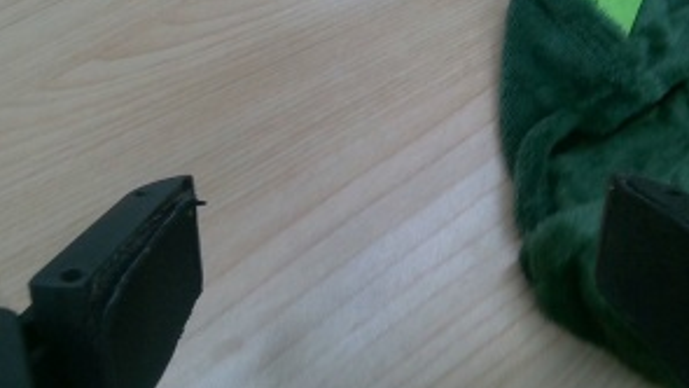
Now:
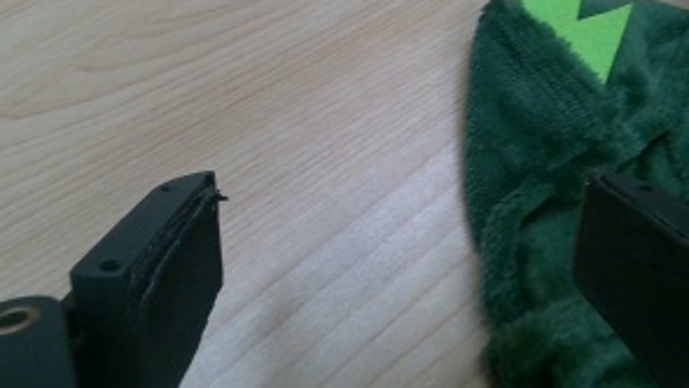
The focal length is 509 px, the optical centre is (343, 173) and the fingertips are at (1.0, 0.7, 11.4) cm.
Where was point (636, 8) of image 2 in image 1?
out of view
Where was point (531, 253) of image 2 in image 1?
[561, 178]
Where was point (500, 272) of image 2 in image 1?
[532, 186]
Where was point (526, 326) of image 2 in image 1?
[555, 223]
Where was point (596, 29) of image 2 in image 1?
out of view
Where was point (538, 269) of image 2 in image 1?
[567, 189]
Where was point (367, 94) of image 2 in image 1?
[416, 48]
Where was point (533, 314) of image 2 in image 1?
[561, 214]
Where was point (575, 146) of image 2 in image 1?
[601, 89]
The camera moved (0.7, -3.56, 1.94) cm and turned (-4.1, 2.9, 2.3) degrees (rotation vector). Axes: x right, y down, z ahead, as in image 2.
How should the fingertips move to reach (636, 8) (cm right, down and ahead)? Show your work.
Match in image 1: out of view, so can't triangulate
Estimated depth ≈ 16.0 cm
Right of the camera = (x - centre x) * depth / focal length = (636 - 343) * 16.0 / 509 = 9.2 cm
Down from the camera = (y - centre y) * depth / focal length = (8 - 173) * 16.0 / 509 = -5.2 cm
From the fingertips = (right, down, depth) - fingertips = (9.2, -5.2, 16.0) - (1.0, 0.7, 11.4) = (8.2, -5.9, 4.6) cm
Would the fingertips close on that exact spot? no
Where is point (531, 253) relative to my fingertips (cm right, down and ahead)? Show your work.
Match in image 1: (561, 178)
Lens distortion: small
With the camera's turn undone = (561, 178) rotated by (4.1, -2.9, -2.3) degrees = (531, 134)
Shift in y = 134 - 253 = -119 px
Pixels from centre = 134 - 173 = -39 px
Depth = (focal length * move down - pixels from centre * move ahead) / shift = (509 * (-3.56) - (-39) * 1.94) / (-119) = (-1812.04 - (-75.66)) / (-119) = -1736.38 / (-119) = 14.6 cm
Right of the camera = (x - centre x) * depth / focal length = (531 - 343) * 14.6 / 509 = 5.4 cm
Down from the camera = (y - centre y) * depth / focal length = (253 - 173) * 14.6 / 509 = 2.3 cm
From the fingertips = (right, down, depth) - fingertips = (5.4, 2.3, 14.6) - (1.0, 0.7, 11.4) = (4.4, 1.6, 3.2) cm
Would the fingertips close on that exact spot? no
